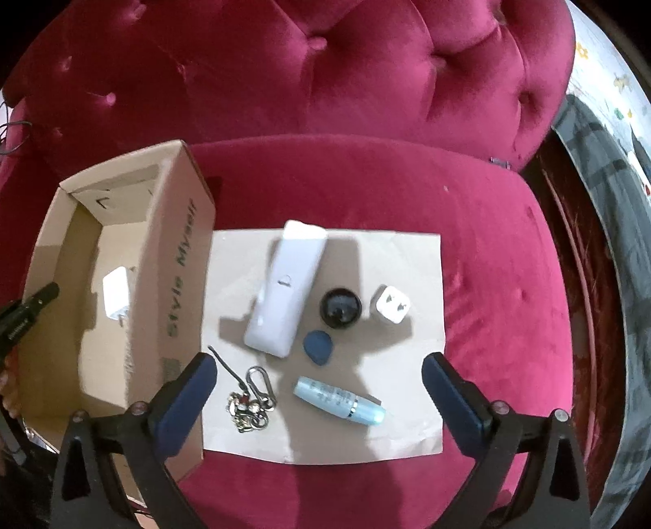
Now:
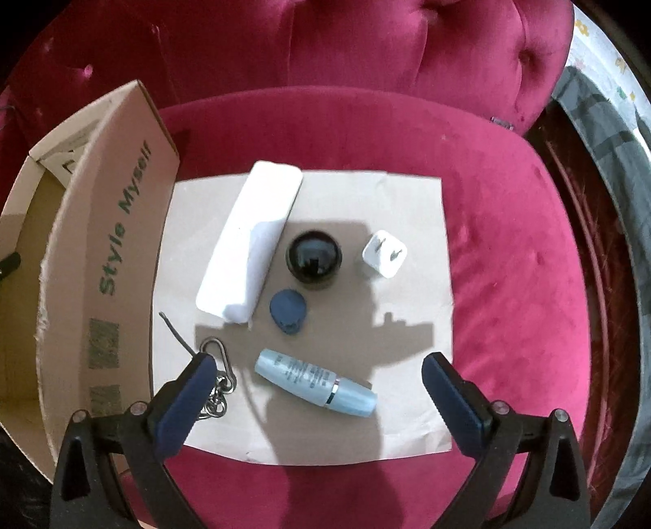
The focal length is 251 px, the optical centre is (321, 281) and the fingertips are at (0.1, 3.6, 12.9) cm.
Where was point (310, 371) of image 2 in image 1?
[336, 393]
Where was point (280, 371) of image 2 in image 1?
[314, 393]
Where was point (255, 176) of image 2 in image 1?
[288, 235]
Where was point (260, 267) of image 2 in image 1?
[296, 313]
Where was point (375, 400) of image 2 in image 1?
[384, 413]
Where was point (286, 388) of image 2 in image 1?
[318, 405]
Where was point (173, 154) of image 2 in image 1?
[211, 205]
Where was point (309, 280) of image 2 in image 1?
[335, 325]
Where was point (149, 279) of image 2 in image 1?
[199, 318]
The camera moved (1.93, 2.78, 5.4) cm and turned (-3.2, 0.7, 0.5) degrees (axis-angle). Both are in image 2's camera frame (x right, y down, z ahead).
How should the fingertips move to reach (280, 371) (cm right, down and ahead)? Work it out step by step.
Match in image 1: (314, 393)
Lens distortion: small
Corrected for the turn = (314, 393) rotated by (3.2, -0.7, -0.5) degrees = (312, 377)
Disparity in x = 312 - 280 = 32 px
Pixels from centre = 312 - 321 = -9 px
Depth = (focal length * move right - pixels from centre * move ahead) / disparity = (251 * 1.93 - (-9) * 5.4) / 32 = (484.43 - (-48.6)) / 32 = 533.03 / 32 = 16.7 cm
Right of the camera ≈ -2.9 cm
Down from the camera ≈ 6.3 cm
Offset = (right, down, depth) - fingertips = (-2.9, 6.3, 16.7) - (0.1, 3.6, 12.9) = (-3.0, 2.7, 3.8) cm
Would the fingertips close on that exact spot? no
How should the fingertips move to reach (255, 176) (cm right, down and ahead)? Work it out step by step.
Match in image 1: (288, 235)
Lens distortion: too large to triangulate
Depth ≈ 19.3 cm
Right of the camera ≈ -5.5 cm
Down from the camera ≈ -8.8 cm
Offset = (right, down, depth) - fingertips = (-5.5, -8.8, 19.3) - (0.1, 3.6, 12.9) = (-5.6, -12.4, 6.4) cm
Would the fingertips close on that exact spot? no
